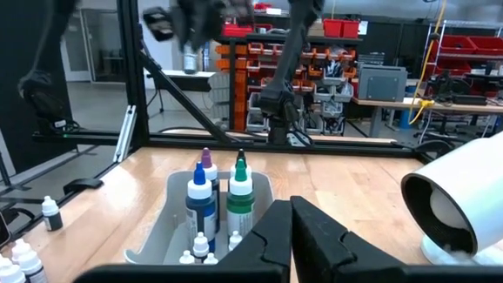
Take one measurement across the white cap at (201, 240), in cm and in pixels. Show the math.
Actual span ≈ 2.6 cm
Opposite edges: (201, 232), (201, 256)
Apparent span = 256 − 232 = 24 px
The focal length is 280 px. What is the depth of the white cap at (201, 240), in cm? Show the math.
Distance = focal length × actual span ÷ apparent span = 280 × 2.6 ÷ 24 = 30.3 cm
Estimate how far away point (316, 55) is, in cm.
206.0
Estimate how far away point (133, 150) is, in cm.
69.9
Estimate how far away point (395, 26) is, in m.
3.788
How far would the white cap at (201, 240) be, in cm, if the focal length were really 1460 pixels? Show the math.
Distance = focal length × actual span ÷ apparent span = 1460 × 2.6 ÷ 24 = 158.2 cm
